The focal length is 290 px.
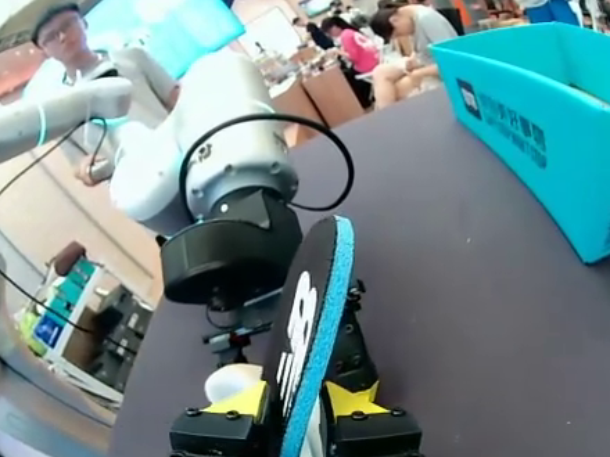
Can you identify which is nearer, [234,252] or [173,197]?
[234,252]

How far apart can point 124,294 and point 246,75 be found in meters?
1.99

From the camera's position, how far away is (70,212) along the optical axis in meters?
2.16

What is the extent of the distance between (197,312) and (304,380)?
41.0cm

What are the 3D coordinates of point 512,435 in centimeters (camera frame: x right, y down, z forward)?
(13.9, 12.6, 11.7)

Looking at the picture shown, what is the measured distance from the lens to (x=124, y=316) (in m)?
1.66

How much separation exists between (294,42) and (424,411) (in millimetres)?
6428

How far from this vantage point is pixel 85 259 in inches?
61.62

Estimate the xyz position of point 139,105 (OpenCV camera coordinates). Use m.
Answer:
(-0.517, -0.417, 0.773)

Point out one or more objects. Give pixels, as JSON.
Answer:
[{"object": "insole", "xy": [305, 323]}]

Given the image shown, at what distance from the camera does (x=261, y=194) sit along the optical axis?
0.20 metres

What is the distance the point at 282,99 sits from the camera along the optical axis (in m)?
2.23

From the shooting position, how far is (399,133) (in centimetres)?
50.8

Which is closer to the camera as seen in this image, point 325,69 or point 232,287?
point 232,287

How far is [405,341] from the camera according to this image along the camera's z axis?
0.22 m

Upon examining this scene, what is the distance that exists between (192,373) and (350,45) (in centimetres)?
319.9

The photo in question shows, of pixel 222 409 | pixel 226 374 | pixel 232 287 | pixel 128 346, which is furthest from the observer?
pixel 128 346

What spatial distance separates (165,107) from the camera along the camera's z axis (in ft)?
2.92
